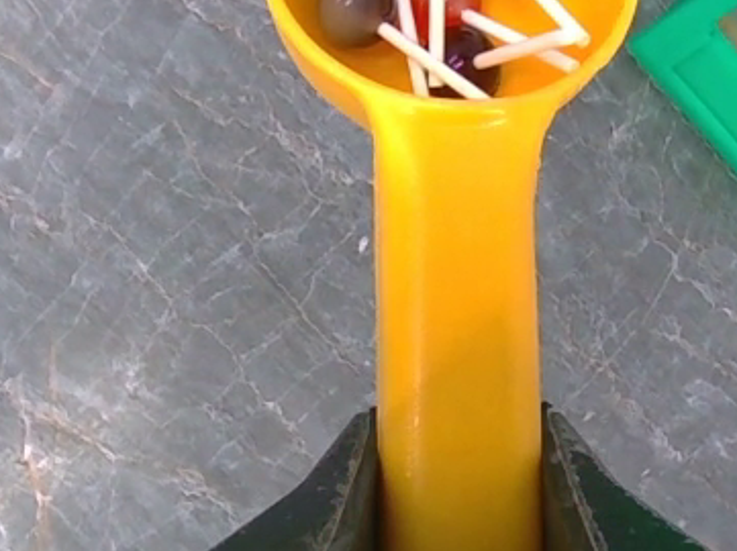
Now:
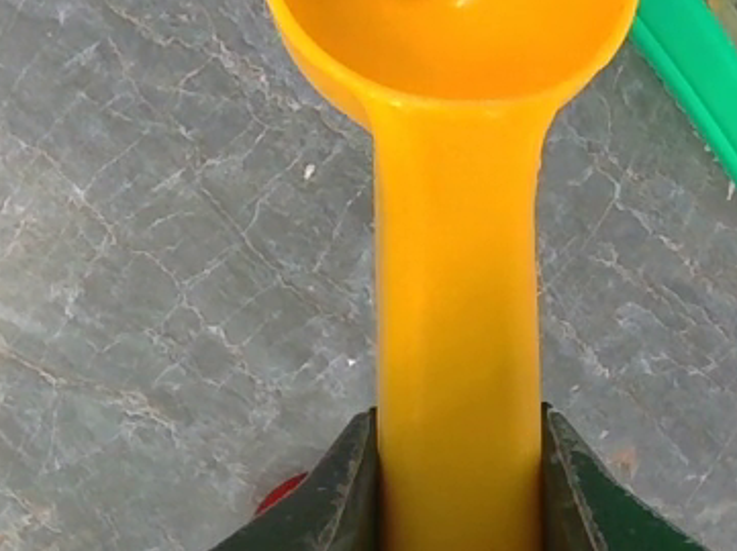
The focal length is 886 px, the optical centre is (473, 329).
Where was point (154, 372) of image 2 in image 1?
[211, 450]
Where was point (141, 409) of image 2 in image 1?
[198, 488]
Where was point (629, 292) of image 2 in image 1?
[696, 368]
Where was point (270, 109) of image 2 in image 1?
[324, 183]
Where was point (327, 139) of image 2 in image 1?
hidden
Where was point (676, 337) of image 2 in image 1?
out of view
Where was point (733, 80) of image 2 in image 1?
out of view
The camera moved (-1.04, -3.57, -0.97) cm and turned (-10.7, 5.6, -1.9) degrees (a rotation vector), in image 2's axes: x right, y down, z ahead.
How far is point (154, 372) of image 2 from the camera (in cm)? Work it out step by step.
Match in image 1: (211, 450)
Lens distortion: small
Without the rotation = (211, 450) rotated by (10.7, -5.6, 1.9) degrees = (115, 275)
Shift in y = 275 − 372 = -97 px
Pixels from centre = 275 − 329 = -54 px
Depth = (focal length × move down − pixels from centre × move ahead) / shift = (886 × (-3.57) − (-54) × (-0.97)) / (-97) = (-3163.02 − 52.38) / (-97) = -3215.4 / (-97) = 33.1 cm
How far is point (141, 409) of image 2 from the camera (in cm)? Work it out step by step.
Match in image 1: (198, 488)
Lens distortion: small
Without the rotation = (198, 488) rotated by (10.7, -5.6, 1.9) degrees = (102, 313)
Shift in y = 313 − 409 = -96 px
Pixels from centre = 313 − 329 = -16 px
Depth = (focal length × move down − pixels from centre × move ahead) / shift = (886 × (-3.57) − (-16) × (-0.97)) / (-96) = (-3163.02 − 15.52) / (-96) = -3178.54 / (-96) = 33.1 cm
